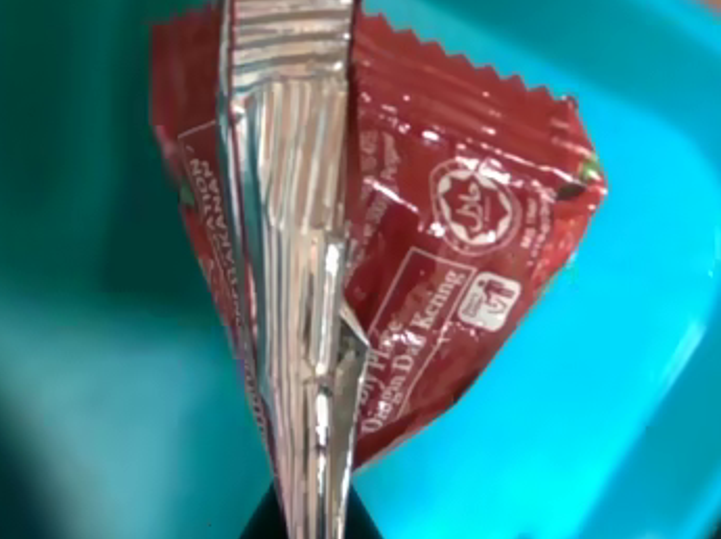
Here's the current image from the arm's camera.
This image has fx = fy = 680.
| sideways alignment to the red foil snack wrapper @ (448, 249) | right: 1.6 centimetres |
